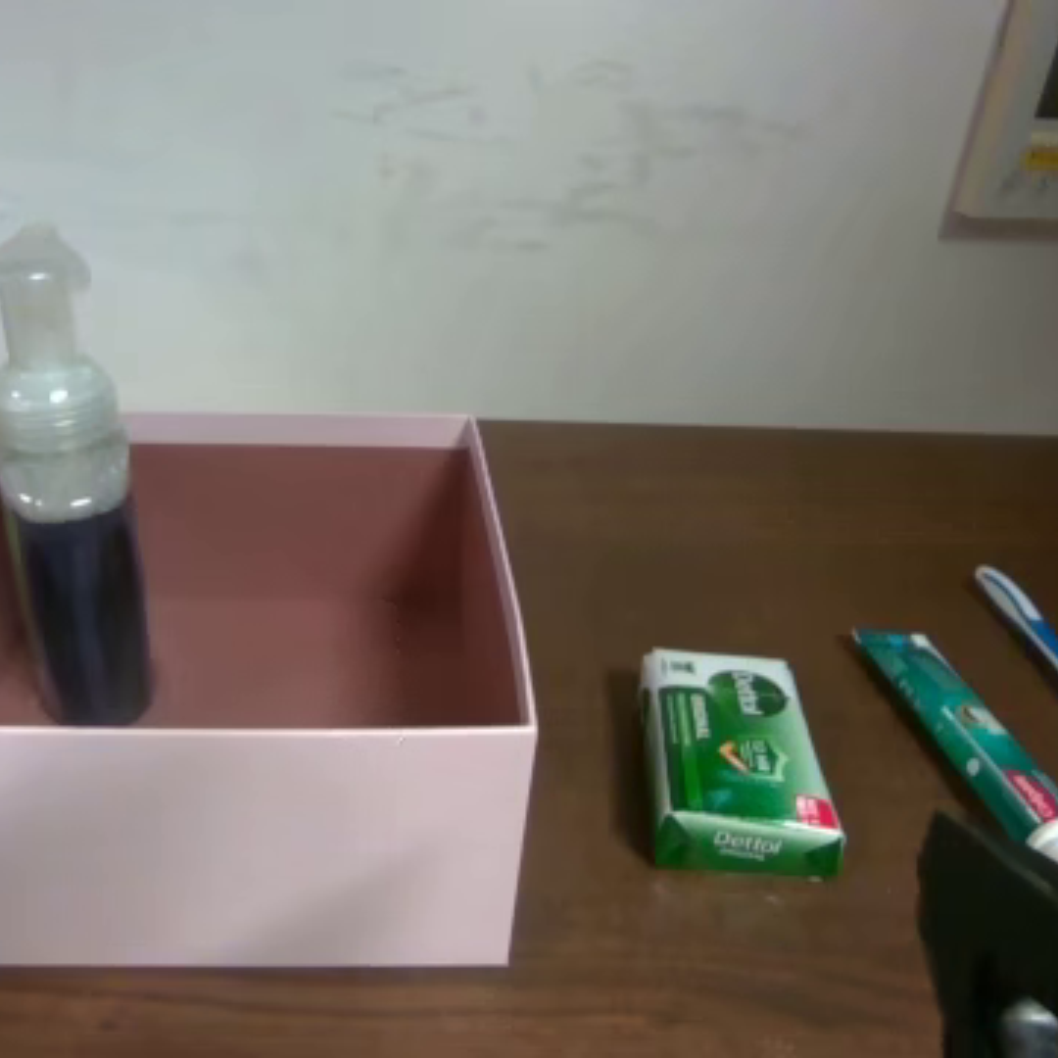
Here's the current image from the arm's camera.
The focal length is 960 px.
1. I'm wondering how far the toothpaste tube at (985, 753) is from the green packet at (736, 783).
~10.2 centimetres
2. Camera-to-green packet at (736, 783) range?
~30.7 centimetres
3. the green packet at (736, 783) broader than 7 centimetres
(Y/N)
N
